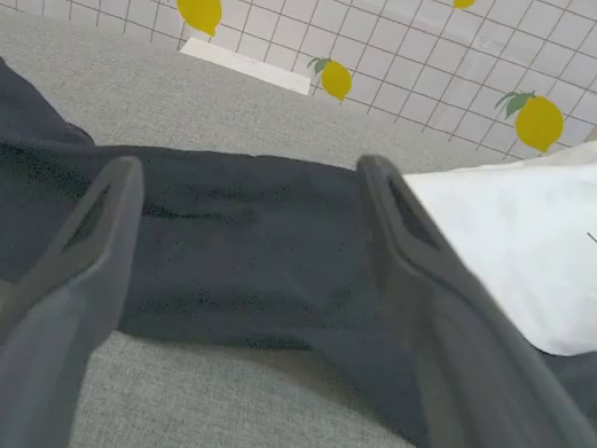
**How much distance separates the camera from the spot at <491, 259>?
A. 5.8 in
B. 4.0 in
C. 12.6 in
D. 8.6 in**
C

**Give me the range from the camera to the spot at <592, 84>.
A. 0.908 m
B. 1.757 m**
A

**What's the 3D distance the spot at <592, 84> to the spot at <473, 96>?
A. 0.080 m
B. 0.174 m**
B

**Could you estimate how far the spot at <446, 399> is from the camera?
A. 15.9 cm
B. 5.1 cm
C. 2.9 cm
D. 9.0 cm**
D

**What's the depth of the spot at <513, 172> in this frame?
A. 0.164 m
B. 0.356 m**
B

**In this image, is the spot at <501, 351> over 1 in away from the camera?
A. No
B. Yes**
B

